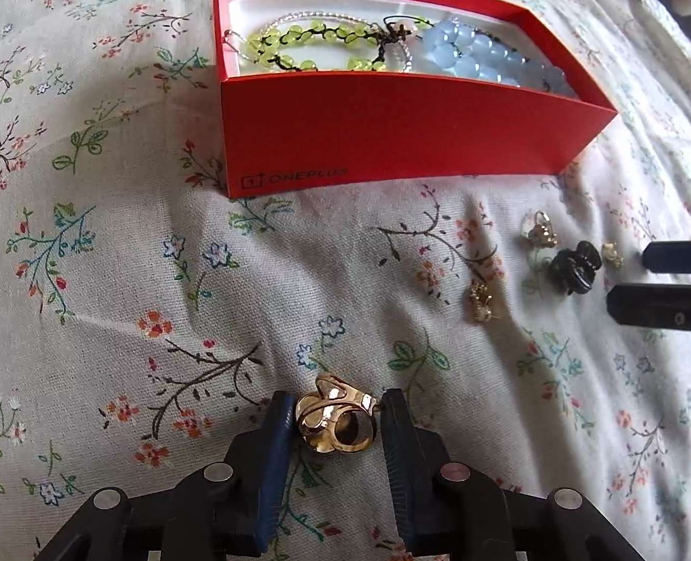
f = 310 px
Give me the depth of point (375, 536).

Roughly 10.1 centimeters from the viewpoint.

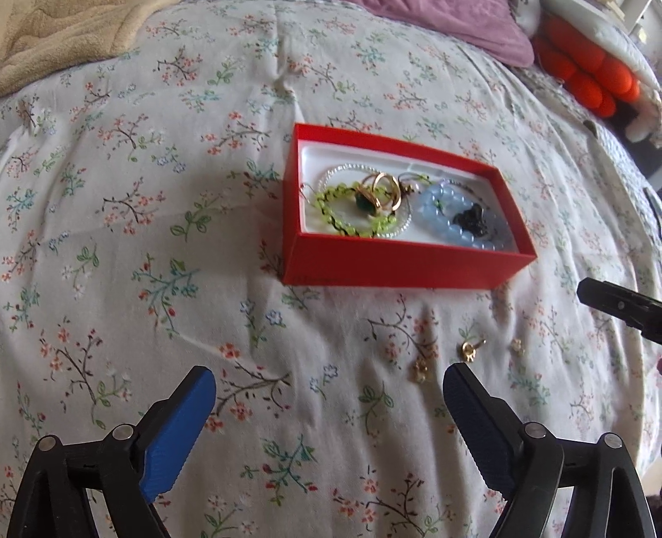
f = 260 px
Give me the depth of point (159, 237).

Roughly 17.9 centimeters from the viewpoint.

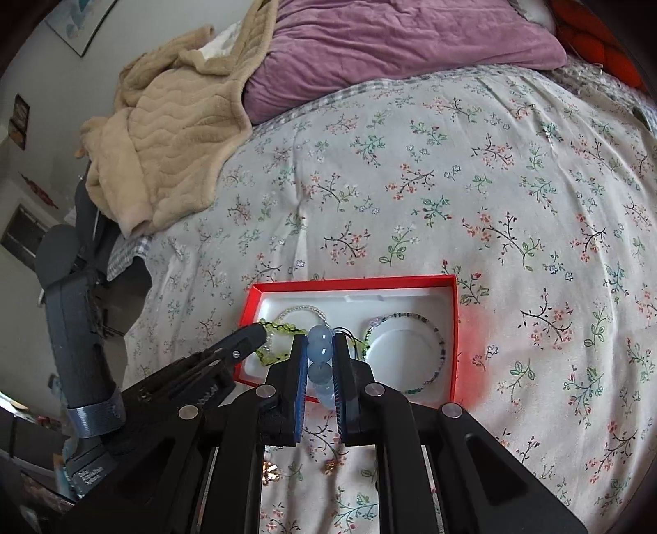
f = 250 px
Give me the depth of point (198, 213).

Roughly 45.5 centimeters from the viewpoint.

